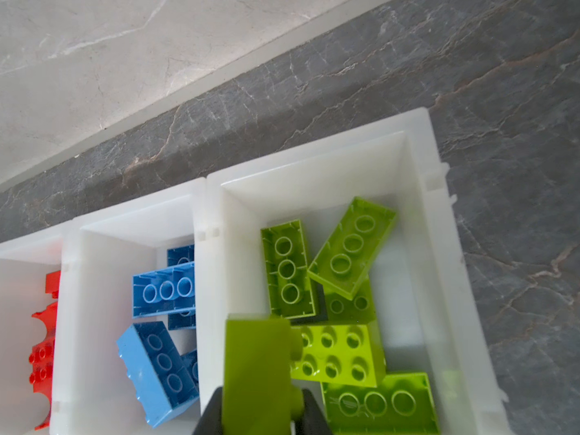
If you crop this photo from the bottom edge upward, is the blue brick at pixel (x=165, y=385) the last of the two to be cut away, compared with the lime green brick at pixel (x=293, y=292)? Format: JSON
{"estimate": "no"}
To pan the camera from the lime green brick at pixel (x=293, y=292) toward the blue brick at pixel (x=165, y=385), which way should it not turn, left or right? Format: JSON
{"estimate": "right"}
Which side of the lime green brick at pixel (x=293, y=292), right or left from the camera's view, can a gripper come in from sideways with no risk of bumping the blue brick at pixel (x=165, y=385)? Format: JSON
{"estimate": "right"}
